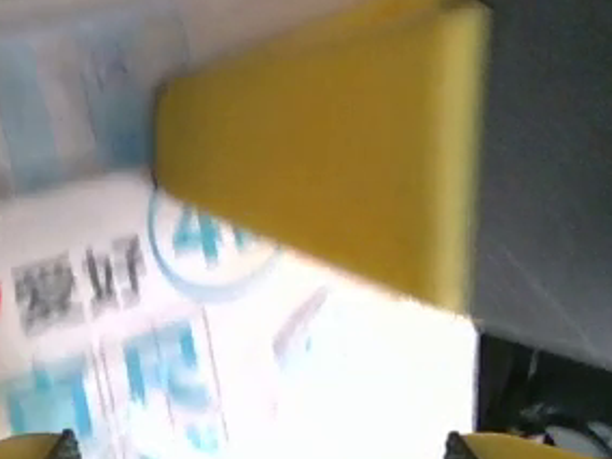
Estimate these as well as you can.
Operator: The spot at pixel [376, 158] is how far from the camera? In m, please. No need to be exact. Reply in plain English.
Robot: In camera coordinates, the spot at pixel [376, 158] has a depth of 0.10 meters.
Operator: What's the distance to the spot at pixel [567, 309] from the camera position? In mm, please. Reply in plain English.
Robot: The camera sees the spot at pixel [567, 309] at a depth of 108 millimeters.
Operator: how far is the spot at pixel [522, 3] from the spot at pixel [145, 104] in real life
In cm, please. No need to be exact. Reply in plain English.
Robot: Measured in 3D, the distance from the spot at pixel [145, 104] to the spot at pixel [522, 3] is 5 centimeters.
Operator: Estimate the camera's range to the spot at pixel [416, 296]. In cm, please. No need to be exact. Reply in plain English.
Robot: The spot at pixel [416, 296] has a depth from the camera of 10 centimeters.
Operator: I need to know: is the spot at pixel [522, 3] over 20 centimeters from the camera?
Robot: no
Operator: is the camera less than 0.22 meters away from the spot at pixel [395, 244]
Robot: yes
